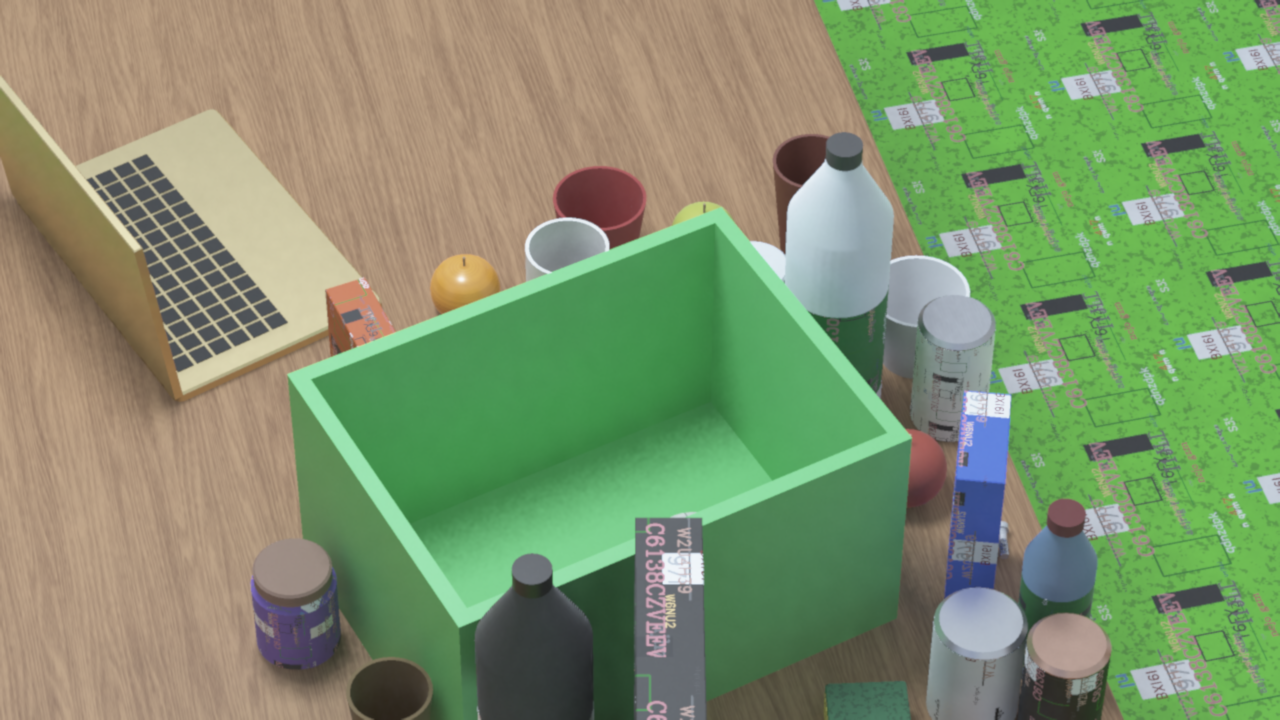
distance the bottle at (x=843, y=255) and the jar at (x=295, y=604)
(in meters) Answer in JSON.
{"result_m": 0.53}
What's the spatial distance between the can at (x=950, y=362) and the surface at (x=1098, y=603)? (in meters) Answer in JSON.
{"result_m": 0.91}
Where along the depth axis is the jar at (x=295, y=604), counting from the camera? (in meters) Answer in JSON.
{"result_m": 2.97}
